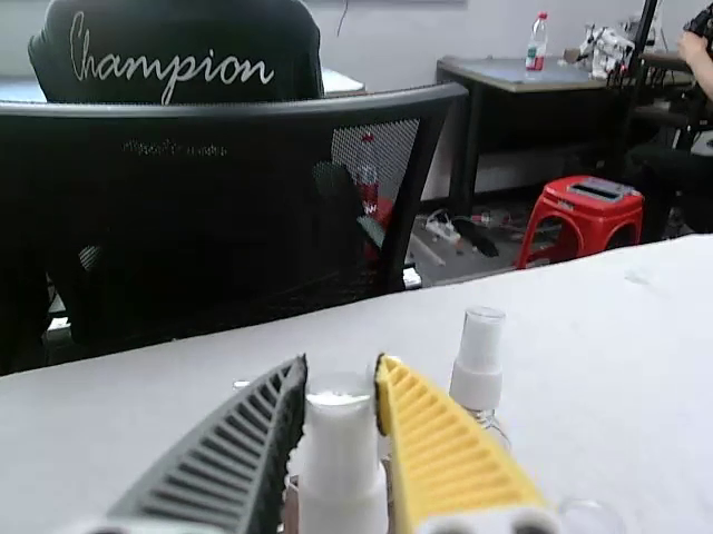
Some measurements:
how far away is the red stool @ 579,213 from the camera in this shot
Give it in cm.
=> About 130.4 cm.
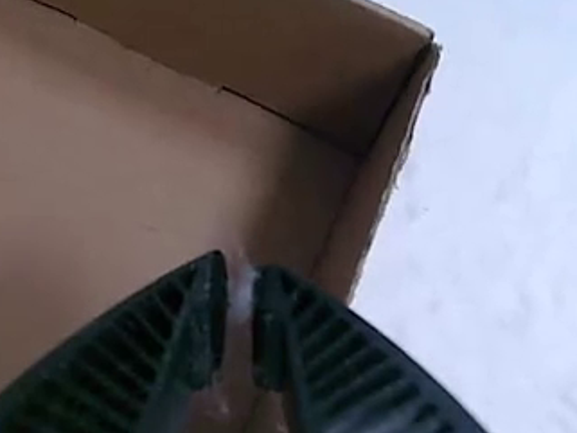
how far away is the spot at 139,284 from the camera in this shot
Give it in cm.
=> About 21.9 cm.
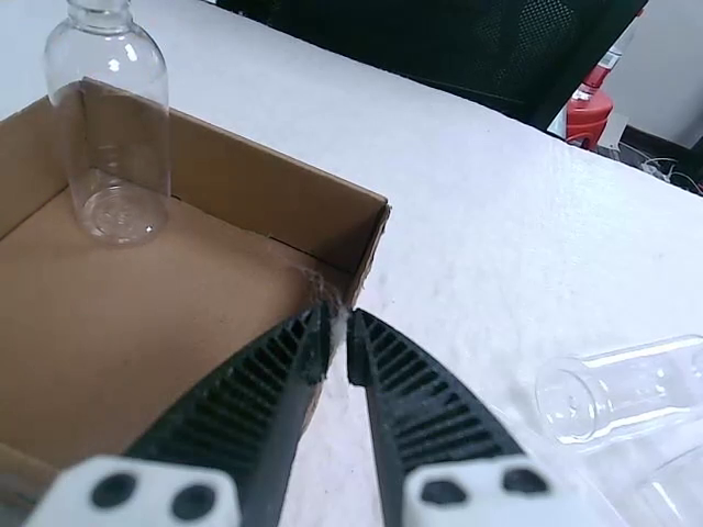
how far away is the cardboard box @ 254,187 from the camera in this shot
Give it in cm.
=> About 24.8 cm.
